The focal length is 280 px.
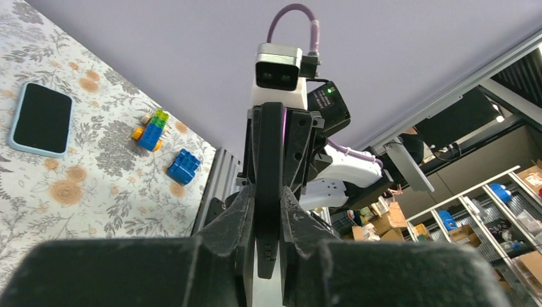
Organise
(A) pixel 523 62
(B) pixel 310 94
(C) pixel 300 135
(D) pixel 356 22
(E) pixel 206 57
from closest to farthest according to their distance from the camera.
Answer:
(C) pixel 300 135
(B) pixel 310 94
(D) pixel 356 22
(E) pixel 206 57
(A) pixel 523 62

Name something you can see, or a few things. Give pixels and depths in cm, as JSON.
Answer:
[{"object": "cased phone", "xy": [270, 147], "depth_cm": 13.5}, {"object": "light blue phone", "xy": [43, 118], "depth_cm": 47.1}]

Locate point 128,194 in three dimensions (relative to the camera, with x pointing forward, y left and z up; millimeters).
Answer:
(528, 279, -73)

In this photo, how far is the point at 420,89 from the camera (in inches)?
29.68

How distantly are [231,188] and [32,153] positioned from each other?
0.446 meters

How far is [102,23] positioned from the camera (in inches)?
25.98

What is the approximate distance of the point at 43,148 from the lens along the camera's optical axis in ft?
1.459

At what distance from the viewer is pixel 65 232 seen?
41.0cm

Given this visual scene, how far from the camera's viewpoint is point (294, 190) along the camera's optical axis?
0.918 ft

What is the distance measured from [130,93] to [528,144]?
5153 mm

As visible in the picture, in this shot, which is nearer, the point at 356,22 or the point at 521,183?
the point at 356,22

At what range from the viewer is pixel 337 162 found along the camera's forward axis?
466mm

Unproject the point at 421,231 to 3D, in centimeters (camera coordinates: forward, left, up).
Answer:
(396.6, -216.9, -109.7)

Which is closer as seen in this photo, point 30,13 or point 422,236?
point 30,13

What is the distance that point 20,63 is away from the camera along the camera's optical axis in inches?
20.26

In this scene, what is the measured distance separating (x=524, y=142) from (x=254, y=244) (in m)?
5.308

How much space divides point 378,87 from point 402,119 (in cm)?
12.4

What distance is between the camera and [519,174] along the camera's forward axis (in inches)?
137.38
